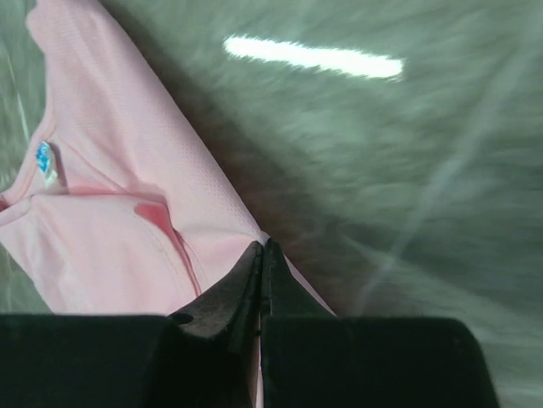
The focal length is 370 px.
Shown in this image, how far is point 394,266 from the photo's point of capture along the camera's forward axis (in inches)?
5.98

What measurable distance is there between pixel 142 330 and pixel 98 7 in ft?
0.629

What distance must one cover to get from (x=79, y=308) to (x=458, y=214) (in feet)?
0.915

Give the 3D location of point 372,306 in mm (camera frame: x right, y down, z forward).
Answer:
(45, 46, 163)

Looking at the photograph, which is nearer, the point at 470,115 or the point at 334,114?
the point at 470,115

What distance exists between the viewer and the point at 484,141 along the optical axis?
0.121m

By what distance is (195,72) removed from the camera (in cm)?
17.1

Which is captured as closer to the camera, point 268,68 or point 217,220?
point 268,68

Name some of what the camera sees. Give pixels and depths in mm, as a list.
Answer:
- fabric [111,196]: 216 mm
- blue neck label [45,162]: 243 mm

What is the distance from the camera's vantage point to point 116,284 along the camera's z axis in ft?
0.808

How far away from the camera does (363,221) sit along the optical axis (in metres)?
0.153

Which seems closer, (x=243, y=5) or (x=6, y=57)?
(x=243, y=5)

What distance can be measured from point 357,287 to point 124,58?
0.149 m

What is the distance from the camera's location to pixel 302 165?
159 millimetres

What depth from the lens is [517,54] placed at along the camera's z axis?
0.110 m

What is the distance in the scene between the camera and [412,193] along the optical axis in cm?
13.9

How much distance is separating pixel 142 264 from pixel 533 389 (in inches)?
7.87

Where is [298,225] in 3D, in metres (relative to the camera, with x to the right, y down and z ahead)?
(0.012, 0.010, 0.169)
